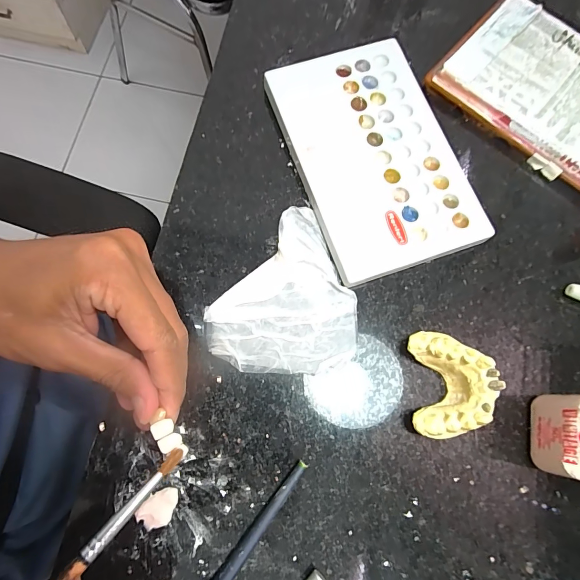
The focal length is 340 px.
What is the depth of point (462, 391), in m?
0.17
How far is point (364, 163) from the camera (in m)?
0.21
